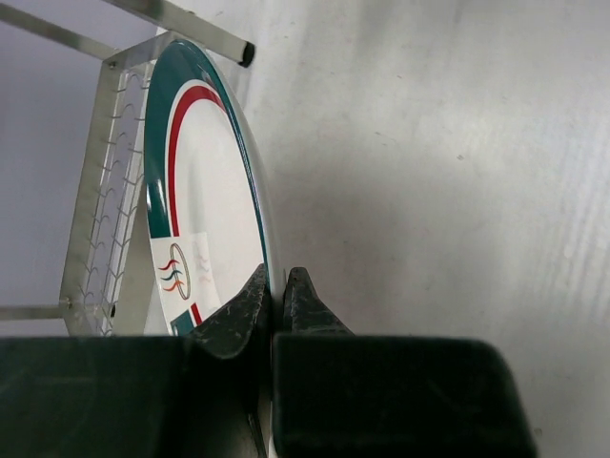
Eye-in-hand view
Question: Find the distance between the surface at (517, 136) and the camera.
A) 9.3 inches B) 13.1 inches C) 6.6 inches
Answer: C) 6.6 inches

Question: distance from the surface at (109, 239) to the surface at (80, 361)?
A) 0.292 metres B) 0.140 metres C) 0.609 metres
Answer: C) 0.609 metres

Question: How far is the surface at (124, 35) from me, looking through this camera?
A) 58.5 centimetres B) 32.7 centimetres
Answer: A) 58.5 centimetres

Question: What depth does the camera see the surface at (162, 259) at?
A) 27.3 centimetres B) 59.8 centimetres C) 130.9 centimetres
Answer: A) 27.3 centimetres

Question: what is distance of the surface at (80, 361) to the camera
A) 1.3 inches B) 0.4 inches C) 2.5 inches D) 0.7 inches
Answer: A) 1.3 inches

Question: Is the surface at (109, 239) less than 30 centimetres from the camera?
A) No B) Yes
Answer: A) No

